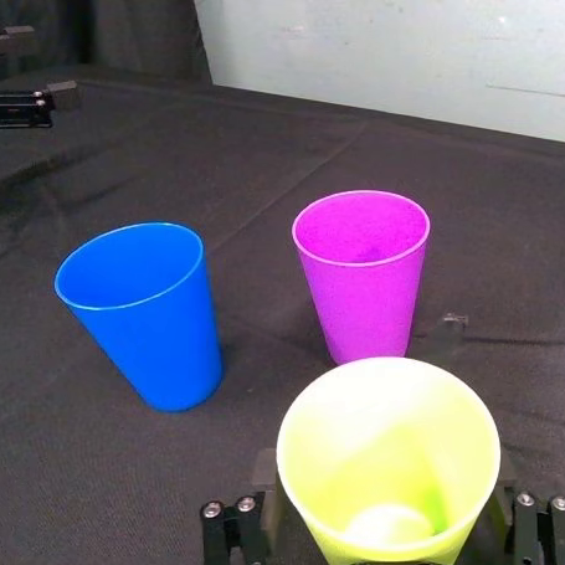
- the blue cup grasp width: 0.056 meters
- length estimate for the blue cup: 0.091 meters
